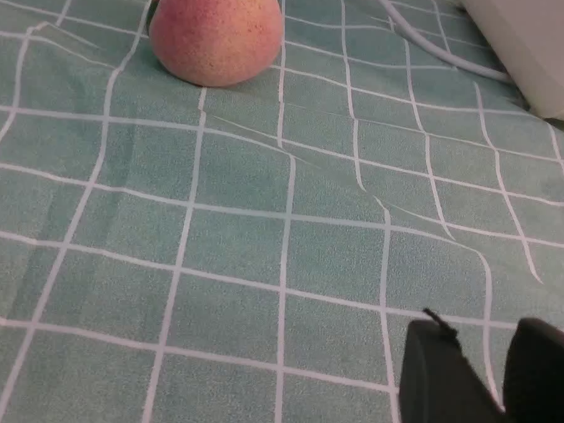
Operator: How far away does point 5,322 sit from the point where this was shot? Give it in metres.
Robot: Roughly 0.185 m from the viewpoint.
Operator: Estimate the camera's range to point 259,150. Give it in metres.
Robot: Its depth is about 0.268 m.
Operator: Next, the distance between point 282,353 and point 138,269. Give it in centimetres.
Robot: 6.4 cm or so.
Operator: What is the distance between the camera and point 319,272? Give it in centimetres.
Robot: About 24.2 cm.
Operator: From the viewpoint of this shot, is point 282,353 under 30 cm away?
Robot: yes
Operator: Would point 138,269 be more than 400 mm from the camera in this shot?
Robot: no
